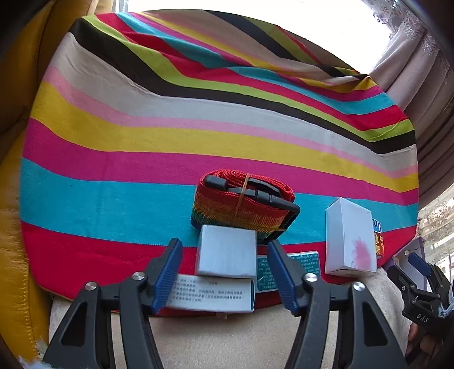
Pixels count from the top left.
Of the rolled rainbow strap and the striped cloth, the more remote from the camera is the striped cloth.
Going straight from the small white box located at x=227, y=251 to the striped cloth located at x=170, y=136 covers 6.2 inches.
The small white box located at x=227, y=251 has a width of 1.6 inches.
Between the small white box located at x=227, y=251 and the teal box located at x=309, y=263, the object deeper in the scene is the teal box.
